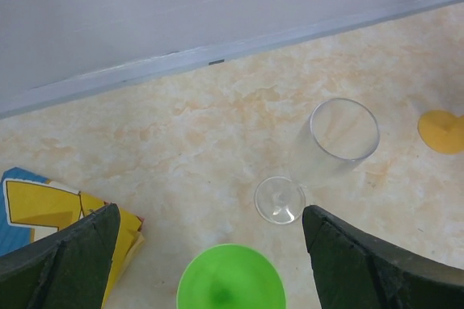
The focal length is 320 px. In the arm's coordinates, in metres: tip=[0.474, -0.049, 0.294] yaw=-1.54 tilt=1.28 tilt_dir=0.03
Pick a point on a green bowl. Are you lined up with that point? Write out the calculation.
Green bowl: pixel (231, 298)
Spot straight below the gripper: (214, 252)
Error right in the image ≈ 0.014 m
Error up in the image ≈ -0.032 m
Image right, in the arm's axes = (cos(yaw), sin(yaw)) = (cos(-1.54), sin(-1.54)) = (0.031, -1.000)
Image up, in the arm's axes = (-sin(yaw), cos(yaw)) = (1.000, 0.031)
Move = error right × image right + error up × image up = 0.014 × (0.031, -1.000) + (-0.032) × (1.000, 0.031) = (-0.032, -0.015) m
Goal = tip + move = (0.474, -0.049) + (-0.032, -0.015) = (0.442, -0.064) m
Distance to move = √((-0.032)² + (-0.015)²) = 0.035 m
Lined up (within 0.02 m)? 0.035 ≥ 0.02, so no
